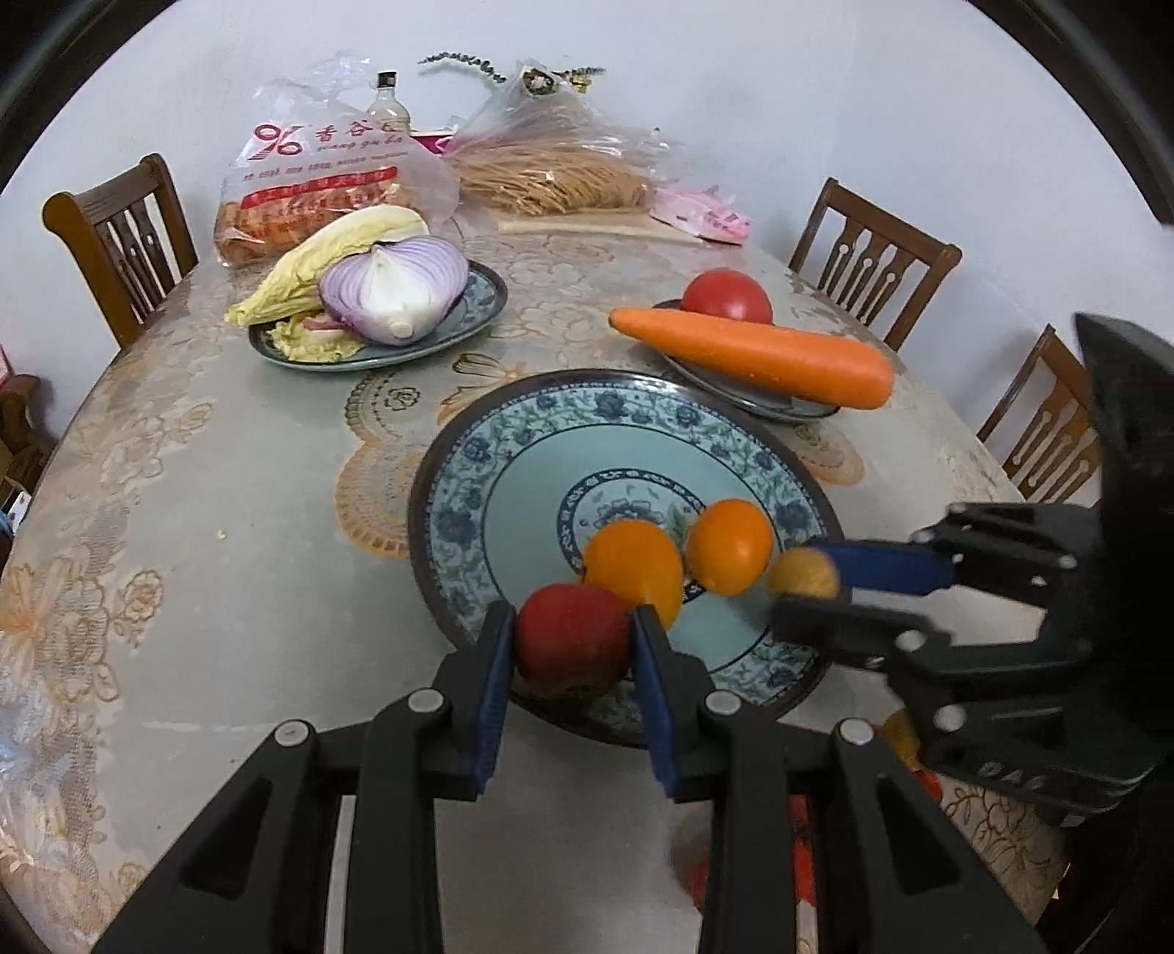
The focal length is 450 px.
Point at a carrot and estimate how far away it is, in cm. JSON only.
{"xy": [808, 365], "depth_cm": 22.0}
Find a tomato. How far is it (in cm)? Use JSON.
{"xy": [723, 293], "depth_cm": 25.5}
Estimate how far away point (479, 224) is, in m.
0.432
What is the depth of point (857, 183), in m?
0.883
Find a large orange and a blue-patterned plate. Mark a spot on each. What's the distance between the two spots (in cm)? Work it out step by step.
Large orange: pixel (629, 558), depth ~ 13.2 cm
Blue-patterned plate: pixel (556, 455), depth ~ 19.7 cm
Offset in the image plane ~ 4.4 cm
Depth offset = 19.7 - 13.2 = 6.5 cm
Straight-line distance = sqrt(offset in the image plane**2 + depth offset**2) = sqrt(4.4**2 + 6.5**2) = 7.8 cm
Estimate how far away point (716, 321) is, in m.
0.226
